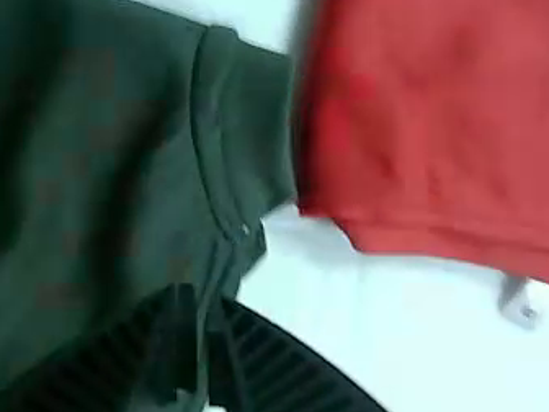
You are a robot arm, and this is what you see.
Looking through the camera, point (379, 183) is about 21 cm away.
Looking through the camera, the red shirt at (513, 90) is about 21 cm away.
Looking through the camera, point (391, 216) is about 21 cm away.
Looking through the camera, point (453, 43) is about 21 cm away.
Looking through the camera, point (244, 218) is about 21 cm away.
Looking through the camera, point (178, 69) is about 20 cm away.
